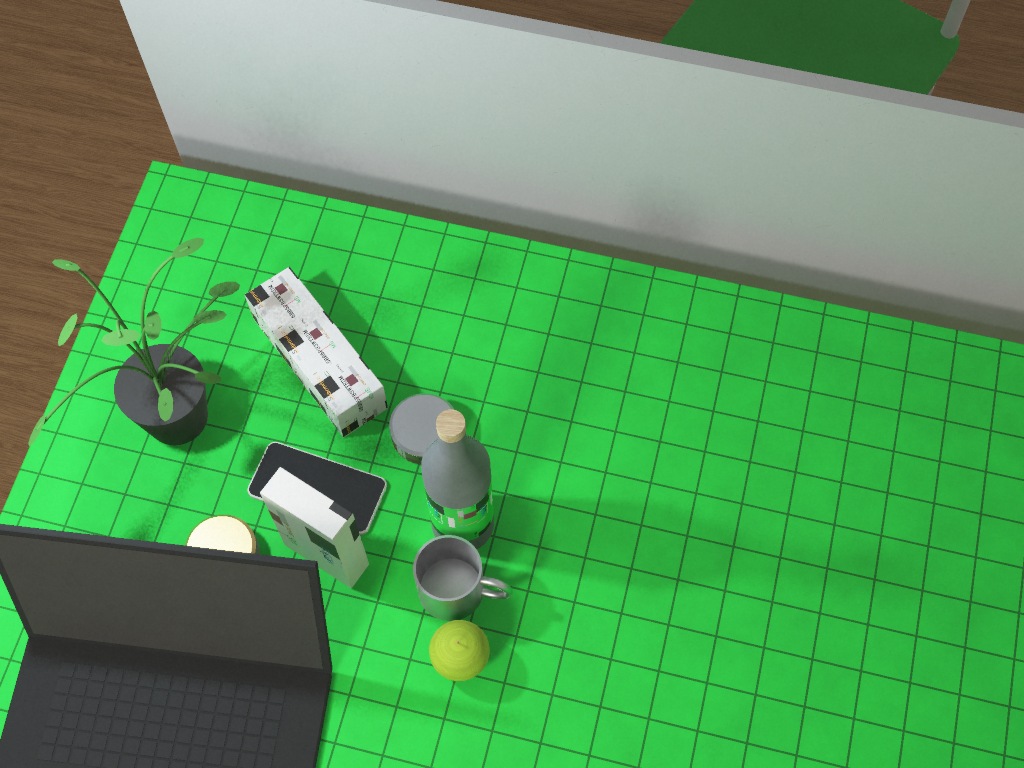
point (307,474) range from camera: 6 ft
lens-to-bottle at (458,482) distance: 5 ft
distance from camera to the box at (317,351): 6 ft
deeper object, point (63,350) vs the can at (416,424): point (63,350)
